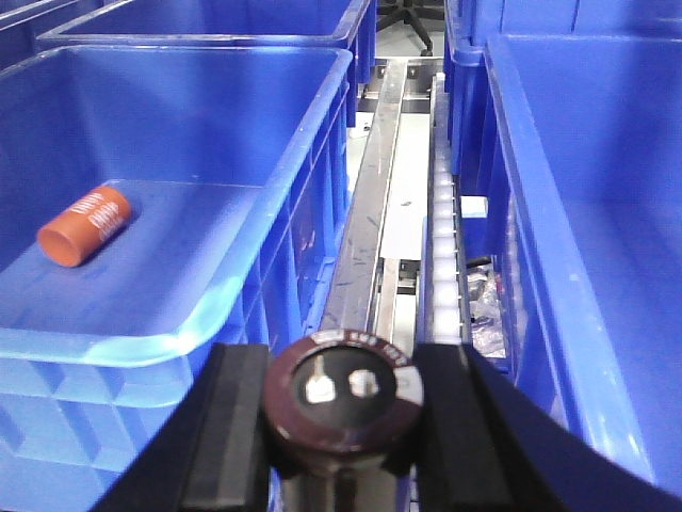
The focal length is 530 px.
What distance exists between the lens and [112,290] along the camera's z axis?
1.593 ft

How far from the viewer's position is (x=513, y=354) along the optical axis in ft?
1.170

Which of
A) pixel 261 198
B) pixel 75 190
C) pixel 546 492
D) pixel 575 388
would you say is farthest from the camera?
pixel 75 190

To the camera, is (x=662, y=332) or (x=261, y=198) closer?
(x=261, y=198)

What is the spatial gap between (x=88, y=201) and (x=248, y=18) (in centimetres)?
62.7

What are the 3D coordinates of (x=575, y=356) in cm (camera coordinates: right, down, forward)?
(8.1, 3.9, 18.3)

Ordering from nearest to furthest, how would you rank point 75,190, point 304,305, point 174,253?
point 304,305
point 174,253
point 75,190

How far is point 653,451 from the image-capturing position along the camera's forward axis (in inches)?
13.47

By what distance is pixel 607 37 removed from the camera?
1.570ft

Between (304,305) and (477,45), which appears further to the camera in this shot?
(477,45)

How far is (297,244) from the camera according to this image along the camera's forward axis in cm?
36.0

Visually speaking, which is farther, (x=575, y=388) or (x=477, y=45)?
(x=477, y=45)

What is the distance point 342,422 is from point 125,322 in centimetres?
40.7

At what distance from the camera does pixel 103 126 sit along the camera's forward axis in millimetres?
606

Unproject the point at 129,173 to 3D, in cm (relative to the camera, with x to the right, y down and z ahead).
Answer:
(-24.9, -8.3, 63.6)

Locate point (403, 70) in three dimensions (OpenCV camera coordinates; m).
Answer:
(0.120, -0.322, 0.996)

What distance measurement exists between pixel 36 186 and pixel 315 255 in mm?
298

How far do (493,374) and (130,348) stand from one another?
0.454ft

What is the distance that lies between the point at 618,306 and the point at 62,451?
0.406m

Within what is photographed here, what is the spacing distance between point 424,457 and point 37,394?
0.179 m

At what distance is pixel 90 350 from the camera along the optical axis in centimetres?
19.1

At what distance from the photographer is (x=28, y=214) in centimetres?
52.7

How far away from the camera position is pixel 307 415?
0.090 metres
